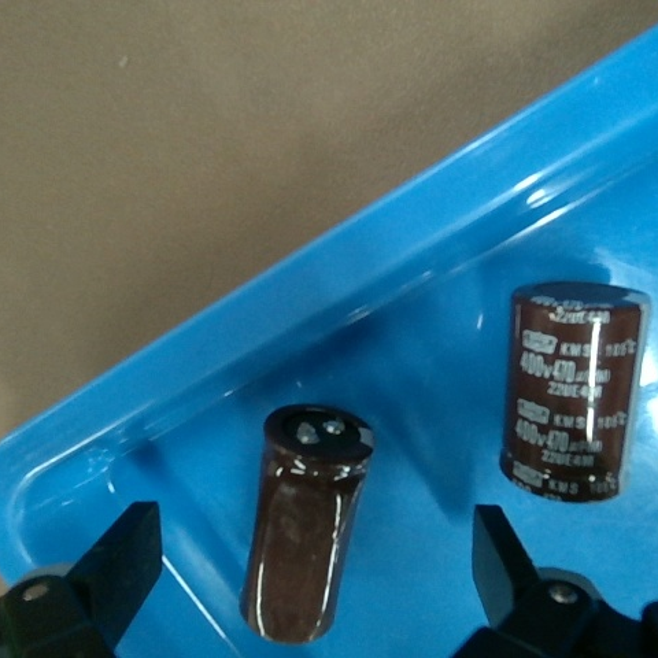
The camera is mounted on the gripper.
[request] Alignment to the dark cylindrical capacitor seen at (579,332), two components please: lateral and vertical. In m, please.
[reply] right by 0.058 / up by 0.067
[request] Alignment to the tray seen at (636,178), two components please: lateral and vertical. In m, please.
[reply] right by 0.076 / up by 0.102
